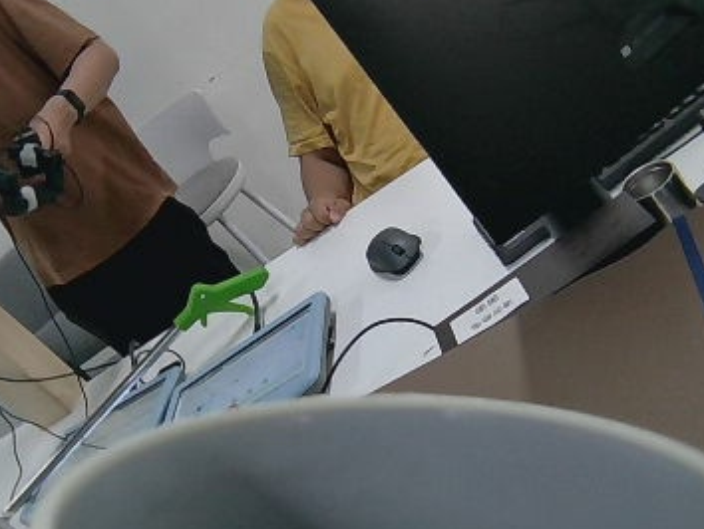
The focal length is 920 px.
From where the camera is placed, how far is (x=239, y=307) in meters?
1.471

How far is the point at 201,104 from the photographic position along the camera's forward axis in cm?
250.2

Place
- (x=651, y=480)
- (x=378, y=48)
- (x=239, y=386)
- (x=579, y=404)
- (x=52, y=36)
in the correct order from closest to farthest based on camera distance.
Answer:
(x=651, y=480)
(x=579, y=404)
(x=378, y=48)
(x=239, y=386)
(x=52, y=36)

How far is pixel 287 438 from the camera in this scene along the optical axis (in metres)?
0.137

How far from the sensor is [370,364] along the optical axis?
1.118m

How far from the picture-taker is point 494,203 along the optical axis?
814 mm

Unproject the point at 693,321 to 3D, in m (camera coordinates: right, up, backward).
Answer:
(0.236, -0.040, -0.649)

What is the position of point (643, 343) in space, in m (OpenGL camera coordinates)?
(0.207, -0.056, -0.663)

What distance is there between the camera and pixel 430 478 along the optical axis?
0.141 m

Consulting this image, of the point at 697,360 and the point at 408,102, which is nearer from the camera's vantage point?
the point at 697,360

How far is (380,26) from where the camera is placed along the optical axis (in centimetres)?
73.2

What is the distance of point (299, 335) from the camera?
124.0 cm

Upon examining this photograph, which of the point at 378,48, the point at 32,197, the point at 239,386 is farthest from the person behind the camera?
the point at 32,197

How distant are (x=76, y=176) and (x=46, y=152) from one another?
0.175 metres

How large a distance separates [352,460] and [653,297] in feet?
1.956

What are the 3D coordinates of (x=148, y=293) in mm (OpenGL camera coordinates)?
(-457, -64, -2042)

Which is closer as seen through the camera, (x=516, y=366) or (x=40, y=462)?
(x=516, y=366)

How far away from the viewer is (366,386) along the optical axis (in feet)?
3.542

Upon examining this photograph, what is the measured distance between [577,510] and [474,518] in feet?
0.056

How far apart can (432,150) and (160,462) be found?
67.3 cm

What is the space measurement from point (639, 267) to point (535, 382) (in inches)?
4.83

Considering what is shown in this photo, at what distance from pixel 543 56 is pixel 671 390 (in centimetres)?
30.3

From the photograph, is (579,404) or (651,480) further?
(579,404)
